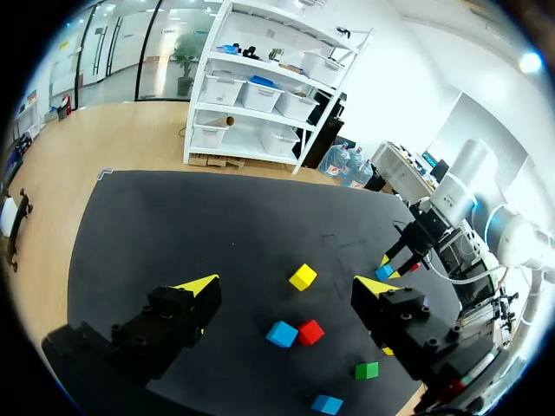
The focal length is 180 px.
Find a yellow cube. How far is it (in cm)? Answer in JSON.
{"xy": [303, 276], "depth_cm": 28.6}
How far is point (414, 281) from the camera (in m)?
0.44
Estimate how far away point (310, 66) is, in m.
1.11
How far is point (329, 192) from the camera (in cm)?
55.0
